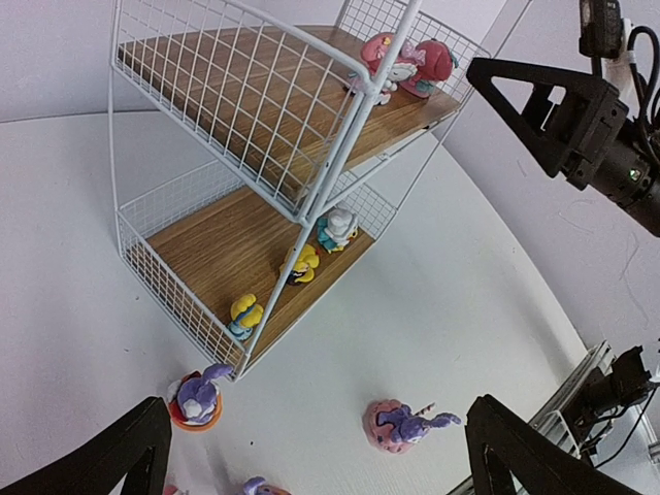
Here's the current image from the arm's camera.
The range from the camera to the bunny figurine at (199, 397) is 23.7 cm.
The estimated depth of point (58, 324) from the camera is 29.0 cm.
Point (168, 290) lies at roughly 35.6 cm from the camera.
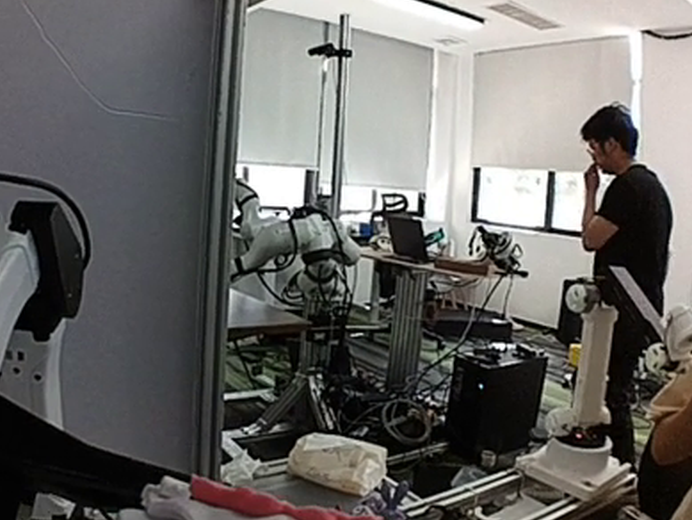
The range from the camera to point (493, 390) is 278.3 cm.
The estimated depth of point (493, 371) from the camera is 277.3 cm.
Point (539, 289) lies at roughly 535.9 cm from the camera.
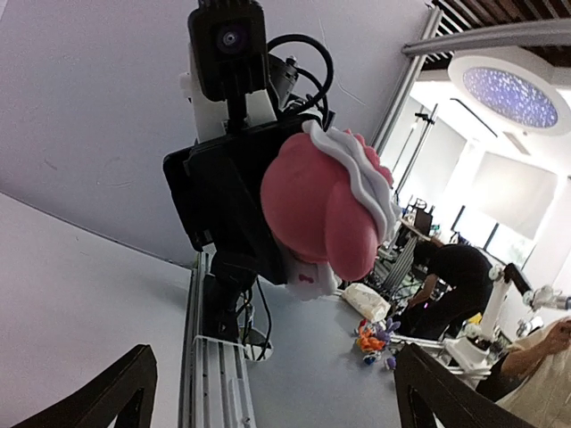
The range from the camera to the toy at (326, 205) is 8.3 cm.
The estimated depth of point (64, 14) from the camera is 50.1 cm.
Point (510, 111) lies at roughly 260.0 cm from the camera.
